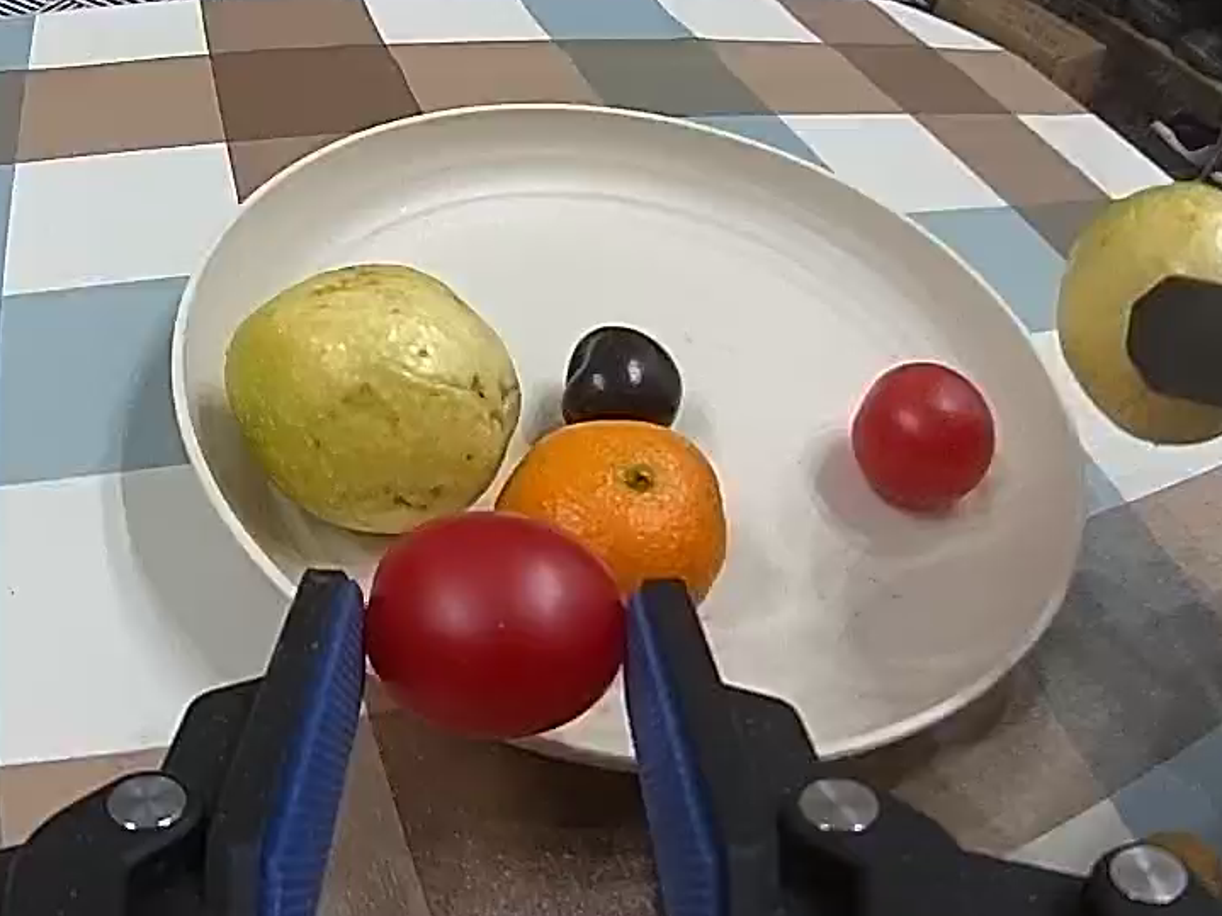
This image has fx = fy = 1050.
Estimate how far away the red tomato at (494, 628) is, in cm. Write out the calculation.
True size: about 2.7 cm
Opposite edges: (483, 737), (506, 514)
Apparent size = sqrt((506 - 483)^2 + (737 - 514)^2) = 224 px
Depth = focal length * true size / apparent size = 1050 * 2.7 / 224 = 12.7 cm
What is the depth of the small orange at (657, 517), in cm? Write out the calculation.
True size: about 3.7 cm
Opposite edges: (541, 439), (721, 561)
Apparent size = sqrt((721 - 541)^2 + (561 - 439)^2) = 217 px
Depth = focal length * true size / apparent size = 1050 * 3.7 / 217 = 17.9 cm
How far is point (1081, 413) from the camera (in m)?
0.259
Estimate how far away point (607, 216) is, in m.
0.288
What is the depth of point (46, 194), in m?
0.279
